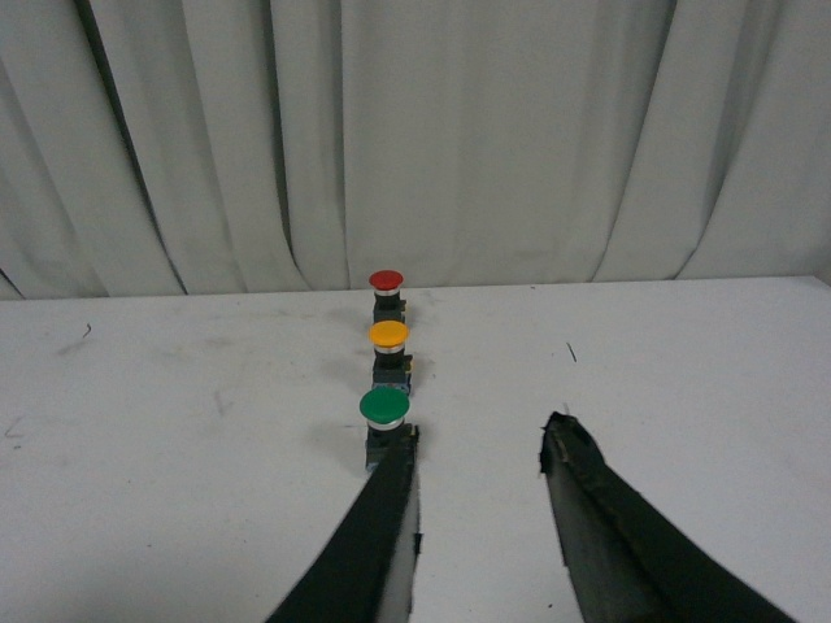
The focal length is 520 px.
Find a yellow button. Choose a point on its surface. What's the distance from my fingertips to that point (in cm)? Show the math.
Where the fingertips would meet: at (457, 433), depth ≈ 10.0 cm
Yellow button: at (387, 334), depth ≈ 48.6 cm
Forward = object depth − fingertip depth = 48.6 − 10.0 = 38.6 cm
Right of the fingertips ≈ -3.5 cm
Down from the fingertips ≈ -0.7 cm
Total distance = √(forward² + right² + down²) = √(38.6² + (-3.5)² + (-0.7)²) = 38.8 cm
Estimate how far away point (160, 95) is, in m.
0.55
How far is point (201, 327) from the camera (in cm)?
63.9
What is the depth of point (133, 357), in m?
0.59
